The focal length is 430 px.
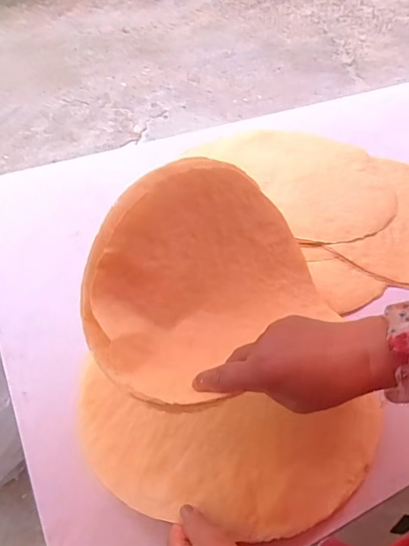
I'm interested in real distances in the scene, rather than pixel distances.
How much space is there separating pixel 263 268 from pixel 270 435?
21.4 centimetres

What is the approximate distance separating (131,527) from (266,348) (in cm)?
26.8

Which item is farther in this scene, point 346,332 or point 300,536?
point 300,536

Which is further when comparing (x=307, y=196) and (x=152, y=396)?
(x=307, y=196)

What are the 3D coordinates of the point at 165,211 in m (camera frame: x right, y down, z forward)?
(-0.043, -0.067, 0.473)

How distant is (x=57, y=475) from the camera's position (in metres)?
0.485

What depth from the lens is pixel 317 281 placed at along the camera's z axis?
0.688 m

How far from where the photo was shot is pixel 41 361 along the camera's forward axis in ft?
1.873

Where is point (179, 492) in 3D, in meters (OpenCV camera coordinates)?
(-0.026, 0.232, 0.445)

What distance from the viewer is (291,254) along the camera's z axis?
24.65 inches

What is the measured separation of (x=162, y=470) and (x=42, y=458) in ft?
0.485

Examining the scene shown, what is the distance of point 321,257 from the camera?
2.379 ft

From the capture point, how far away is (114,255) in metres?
0.437

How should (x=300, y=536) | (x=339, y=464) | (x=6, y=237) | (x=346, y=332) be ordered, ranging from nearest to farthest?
(x=346, y=332), (x=300, y=536), (x=339, y=464), (x=6, y=237)

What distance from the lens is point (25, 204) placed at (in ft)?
2.680

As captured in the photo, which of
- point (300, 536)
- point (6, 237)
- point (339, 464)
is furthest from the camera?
point (6, 237)

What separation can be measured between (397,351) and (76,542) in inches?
14.87

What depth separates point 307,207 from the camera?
31.44 inches

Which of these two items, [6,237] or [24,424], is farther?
[6,237]

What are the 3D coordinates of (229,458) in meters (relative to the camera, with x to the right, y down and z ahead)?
(0.030, 0.216, 0.493)

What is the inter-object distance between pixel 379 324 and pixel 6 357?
1.595 feet

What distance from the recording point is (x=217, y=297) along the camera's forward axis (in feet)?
1.686

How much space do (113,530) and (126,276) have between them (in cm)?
27.0
